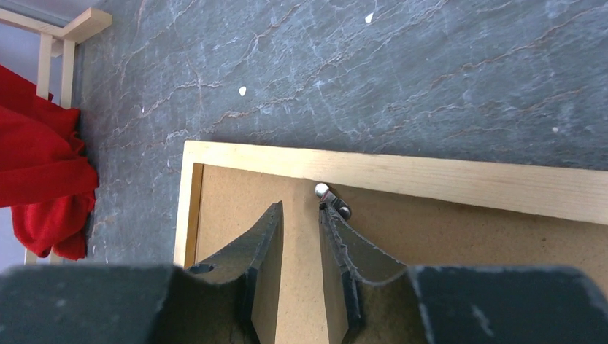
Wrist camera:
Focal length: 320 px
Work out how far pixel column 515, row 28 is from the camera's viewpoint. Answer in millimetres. Around 116 millimetres.
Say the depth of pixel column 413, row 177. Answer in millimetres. Estimated at 119 millimetres.
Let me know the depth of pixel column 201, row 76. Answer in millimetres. I'd say 252 millimetres.
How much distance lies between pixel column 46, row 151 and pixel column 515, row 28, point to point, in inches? Just about 17 inches.
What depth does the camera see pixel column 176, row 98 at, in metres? Approximately 0.28 metres.
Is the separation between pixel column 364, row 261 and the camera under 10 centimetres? Yes
